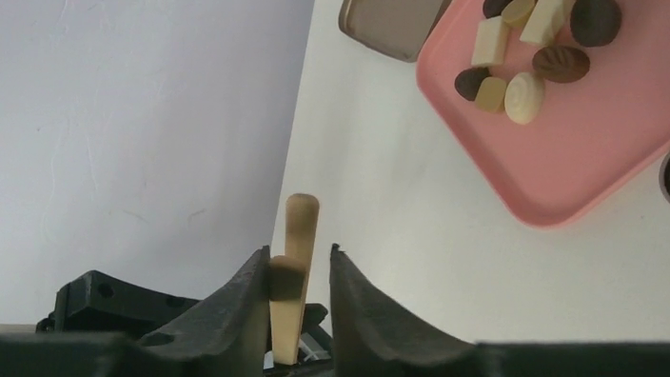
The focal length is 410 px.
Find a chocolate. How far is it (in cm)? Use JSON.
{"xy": [596, 16], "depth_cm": 25.4}
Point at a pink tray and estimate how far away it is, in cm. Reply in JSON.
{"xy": [554, 162], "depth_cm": 28.8}
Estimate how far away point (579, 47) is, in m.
0.278
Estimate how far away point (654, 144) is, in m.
0.237
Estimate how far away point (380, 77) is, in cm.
47.1
